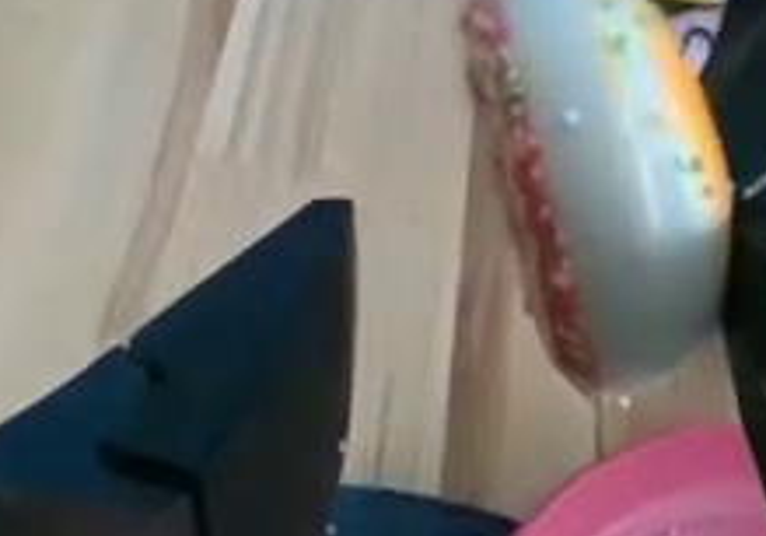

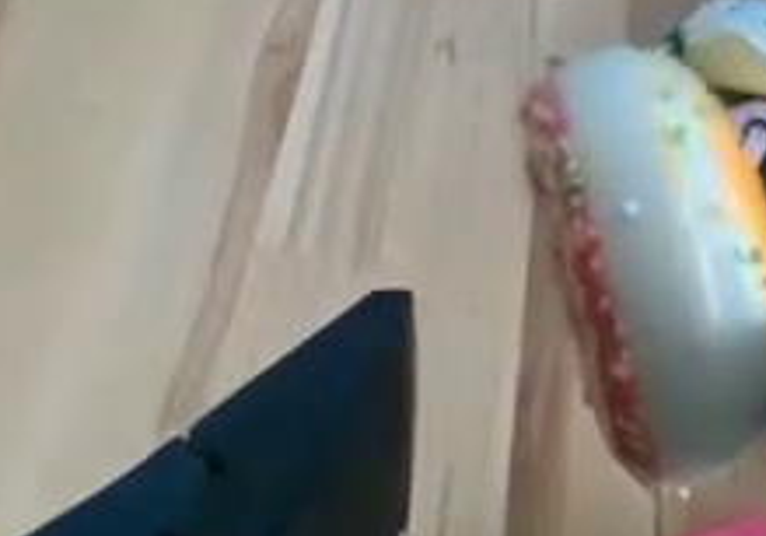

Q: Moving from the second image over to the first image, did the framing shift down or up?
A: down
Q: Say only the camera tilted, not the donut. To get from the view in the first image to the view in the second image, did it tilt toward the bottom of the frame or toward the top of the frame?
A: toward the top of the frame
